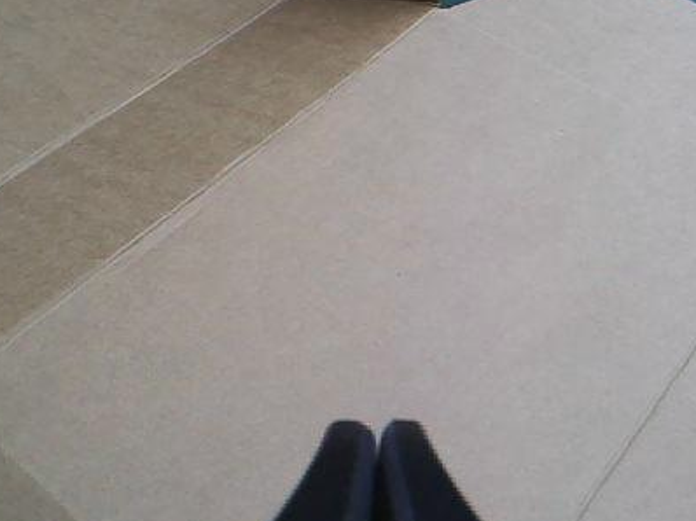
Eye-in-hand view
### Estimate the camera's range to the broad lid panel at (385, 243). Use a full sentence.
The camera is separated from the broad lid panel at (385, 243) by 34.3 centimetres.

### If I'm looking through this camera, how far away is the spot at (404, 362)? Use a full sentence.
The camera sees the spot at (404, 362) at a depth of 30.6 centimetres.

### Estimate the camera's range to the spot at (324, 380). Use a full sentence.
The spot at (324, 380) is at a depth of 30.2 centimetres.

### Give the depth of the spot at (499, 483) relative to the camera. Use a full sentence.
From the look of it, the spot at (499, 483) is 27.4 centimetres from the camera.

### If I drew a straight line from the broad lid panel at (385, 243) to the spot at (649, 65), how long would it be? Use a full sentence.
distance from the broad lid panel at (385, 243) to the spot at (649, 65) is roughly 17.3 centimetres

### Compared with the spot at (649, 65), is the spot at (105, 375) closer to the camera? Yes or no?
Yes.

